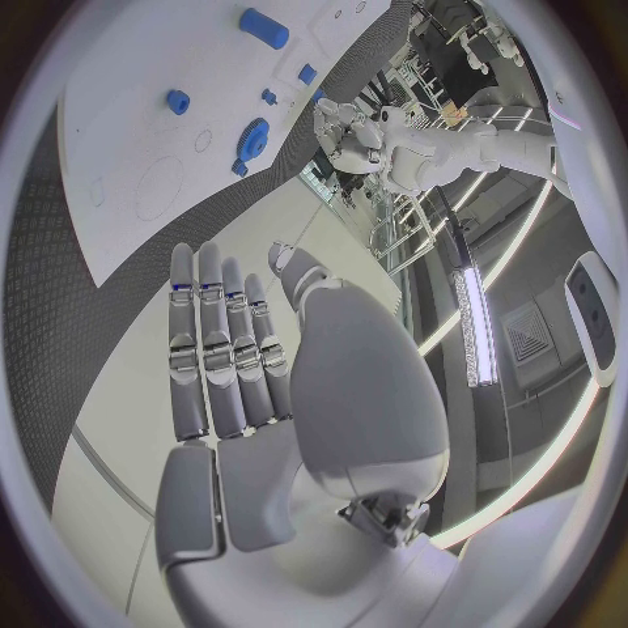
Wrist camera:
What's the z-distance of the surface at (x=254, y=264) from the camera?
about 4.0ft
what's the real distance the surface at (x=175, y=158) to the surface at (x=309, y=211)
about 4.7ft
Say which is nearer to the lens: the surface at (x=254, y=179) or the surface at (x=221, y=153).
the surface at (x=221, y=153)
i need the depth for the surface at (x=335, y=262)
about 5.0ft
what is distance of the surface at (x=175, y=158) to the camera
about 0.4ft
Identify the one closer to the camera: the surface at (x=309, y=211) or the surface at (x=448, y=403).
the surface at (x=309, y=211)
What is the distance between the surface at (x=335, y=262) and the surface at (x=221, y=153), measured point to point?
about 4.6ft
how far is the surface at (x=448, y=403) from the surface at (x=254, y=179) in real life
about 8.9ft
